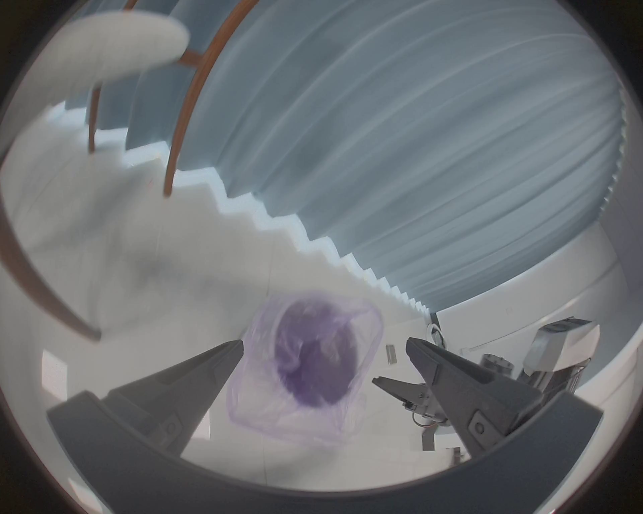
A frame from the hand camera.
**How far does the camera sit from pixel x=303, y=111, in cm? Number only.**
36.0

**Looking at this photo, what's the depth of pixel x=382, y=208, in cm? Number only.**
71.5

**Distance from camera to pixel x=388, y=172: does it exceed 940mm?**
No.

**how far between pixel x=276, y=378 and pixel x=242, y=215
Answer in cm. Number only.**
54.6

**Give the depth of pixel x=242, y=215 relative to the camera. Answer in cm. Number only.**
59.3

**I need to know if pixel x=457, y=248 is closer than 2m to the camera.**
Yes.

